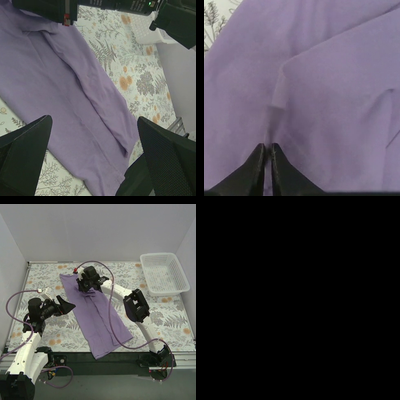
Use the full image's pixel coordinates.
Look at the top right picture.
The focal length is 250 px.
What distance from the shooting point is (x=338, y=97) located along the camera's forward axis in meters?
0.19

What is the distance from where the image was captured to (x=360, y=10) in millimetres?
206

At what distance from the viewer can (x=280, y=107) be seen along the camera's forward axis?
0.20 metres

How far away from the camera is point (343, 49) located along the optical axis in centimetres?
19.8

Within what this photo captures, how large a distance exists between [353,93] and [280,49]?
6.6 centimetres

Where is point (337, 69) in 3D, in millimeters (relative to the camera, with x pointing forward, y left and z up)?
(195, -26, 21)

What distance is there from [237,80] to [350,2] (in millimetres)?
108

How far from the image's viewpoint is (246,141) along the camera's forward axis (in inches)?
7.57

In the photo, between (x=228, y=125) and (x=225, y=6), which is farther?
(x=225, y=6)

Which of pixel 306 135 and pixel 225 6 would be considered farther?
pixel 225 6

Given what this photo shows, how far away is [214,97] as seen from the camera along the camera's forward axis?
0.647 ft

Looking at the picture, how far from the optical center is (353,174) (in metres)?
0.19

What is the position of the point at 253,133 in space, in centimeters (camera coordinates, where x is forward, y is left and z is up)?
(19.3, 3.8, -2.8)

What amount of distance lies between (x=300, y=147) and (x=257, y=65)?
7.3 cm

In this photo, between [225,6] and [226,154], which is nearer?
[226,154]

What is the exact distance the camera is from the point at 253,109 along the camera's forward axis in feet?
0.64

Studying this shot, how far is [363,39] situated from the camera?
0.20 m

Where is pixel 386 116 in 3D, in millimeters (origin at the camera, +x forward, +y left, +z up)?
(196, -63, -14)

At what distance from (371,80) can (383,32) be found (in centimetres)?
3.8

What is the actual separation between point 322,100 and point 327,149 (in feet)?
0.12

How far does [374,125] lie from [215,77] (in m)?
0.13
